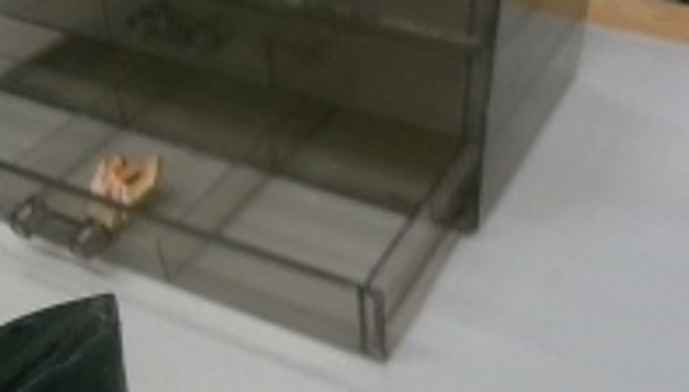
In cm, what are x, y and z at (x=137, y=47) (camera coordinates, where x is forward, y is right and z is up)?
(30.0, -7.6, 5.4)

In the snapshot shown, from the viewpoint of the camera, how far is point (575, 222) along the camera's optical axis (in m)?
0.272

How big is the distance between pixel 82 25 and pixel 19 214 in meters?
0.086

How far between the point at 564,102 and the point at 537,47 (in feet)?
0.239

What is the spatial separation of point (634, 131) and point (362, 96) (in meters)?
0.130

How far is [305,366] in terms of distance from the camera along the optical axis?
225 millimetres

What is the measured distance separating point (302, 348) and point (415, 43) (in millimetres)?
99

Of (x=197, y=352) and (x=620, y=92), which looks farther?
(x=620, y=92)

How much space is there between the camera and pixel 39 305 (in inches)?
9.84

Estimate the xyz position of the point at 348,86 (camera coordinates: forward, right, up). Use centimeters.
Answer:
(26.1, 0.2, 3.6)

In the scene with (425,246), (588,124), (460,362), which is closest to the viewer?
(460,362)

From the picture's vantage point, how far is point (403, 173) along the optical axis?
269mm

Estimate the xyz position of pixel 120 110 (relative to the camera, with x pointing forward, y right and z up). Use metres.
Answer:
(0.324, -0.090, 0.034)

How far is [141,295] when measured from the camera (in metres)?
0.252

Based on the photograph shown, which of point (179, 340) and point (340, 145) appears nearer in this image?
point (179, 340)

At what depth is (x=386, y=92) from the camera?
254 millimetres

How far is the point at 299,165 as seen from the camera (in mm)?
293

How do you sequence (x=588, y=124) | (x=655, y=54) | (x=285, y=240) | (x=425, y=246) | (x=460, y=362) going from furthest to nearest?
(x=655, y=54) > (x=588, y=124) > (x=285, y=240) > (x=425, y=246) > (x=460, y=362)

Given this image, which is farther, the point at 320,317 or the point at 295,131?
the point at 295,131

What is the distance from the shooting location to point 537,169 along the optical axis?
29.9 centimetres

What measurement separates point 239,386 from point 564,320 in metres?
0.102

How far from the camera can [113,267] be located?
0.263 metres

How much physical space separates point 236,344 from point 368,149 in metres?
0.084
